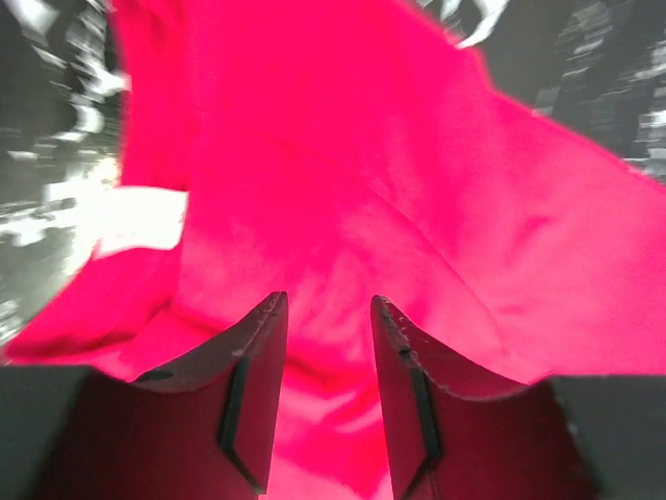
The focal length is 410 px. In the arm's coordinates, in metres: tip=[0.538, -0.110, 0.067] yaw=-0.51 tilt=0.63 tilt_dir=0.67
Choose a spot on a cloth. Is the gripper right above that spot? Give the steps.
Cloth: pixel (348, 179)
Going straight down, the gripper lands at: (299, 260)
Gap right in the picture ≈ 0.024 m
Gap up in the picture ≈ 0.040 m
Picture right, in the arm's axes = (cos(yaw), sin(yaw)) = (cos(-0.51), sin(-0.51)) = (0.873, -0.488)
Picture up, in the arm's axes = (-sin(yaw), cos(yaw)) = (0.488, 0.873)
Move = gap right × picture right + gap up × picture up = 0.024 × (0.873, -0.488) + 0.040 × (0.488, 0.873) = (0.040, 0.023) m
Target = tip + move = (0.538, -0.110) + (0.040, 0.023) = (0.578, -0.087) m
Length of the move = √(0.040² + 0.023²) = 0.046 m
Lined up (within 0.02 m)? 0.046 ≥ 0.02, so no
